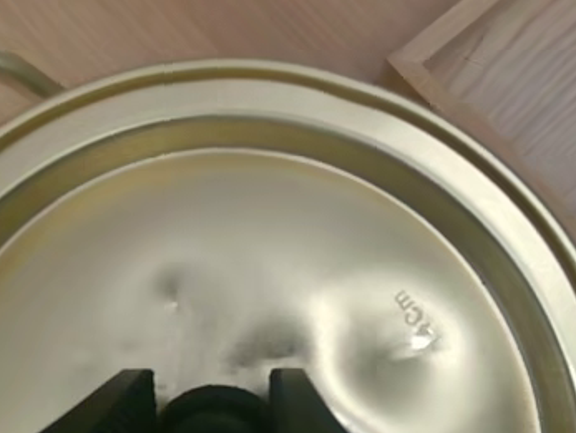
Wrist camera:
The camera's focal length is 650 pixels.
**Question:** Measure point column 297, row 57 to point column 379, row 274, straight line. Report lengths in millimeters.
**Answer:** 117 mm

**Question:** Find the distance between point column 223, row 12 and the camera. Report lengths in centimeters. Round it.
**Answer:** 24 cm

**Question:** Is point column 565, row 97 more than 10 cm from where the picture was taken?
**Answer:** yes

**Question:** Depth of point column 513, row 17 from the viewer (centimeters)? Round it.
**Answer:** 23 cm

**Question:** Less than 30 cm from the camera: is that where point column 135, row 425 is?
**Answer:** yes

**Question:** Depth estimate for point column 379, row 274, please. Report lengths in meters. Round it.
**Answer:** 0.14 m

